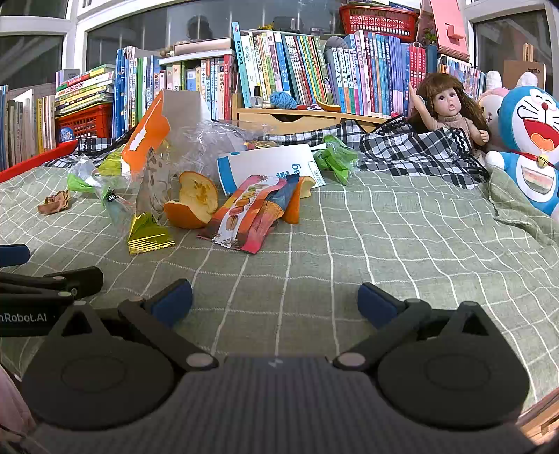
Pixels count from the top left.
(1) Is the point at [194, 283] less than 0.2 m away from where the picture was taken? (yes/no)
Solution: yes
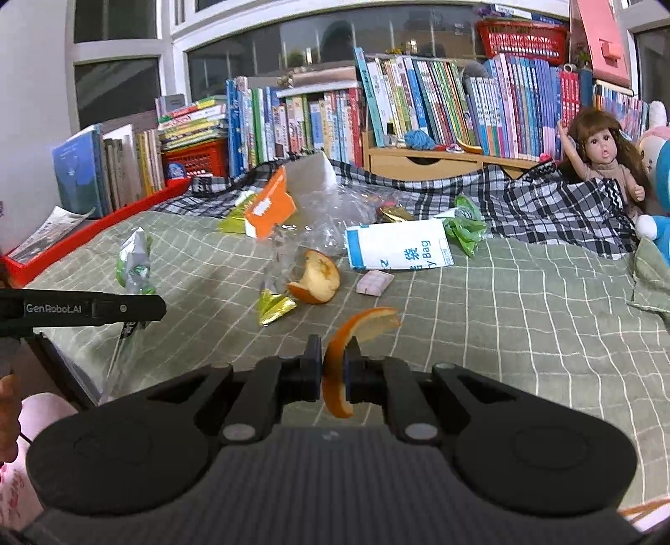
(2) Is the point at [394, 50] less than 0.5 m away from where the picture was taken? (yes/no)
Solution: no
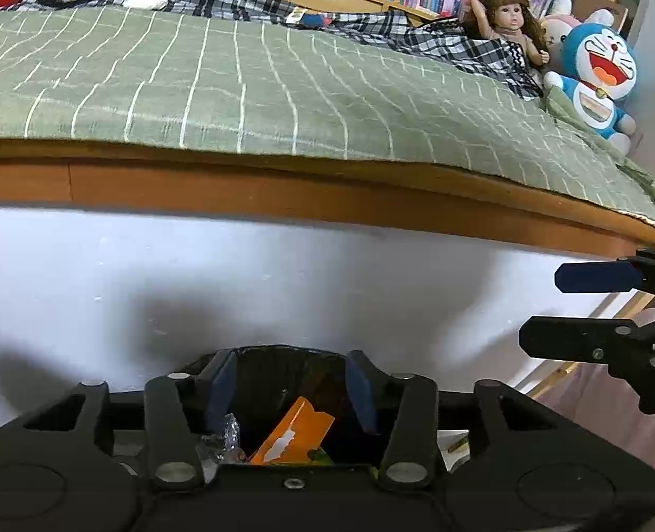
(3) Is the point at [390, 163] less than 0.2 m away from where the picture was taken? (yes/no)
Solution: no
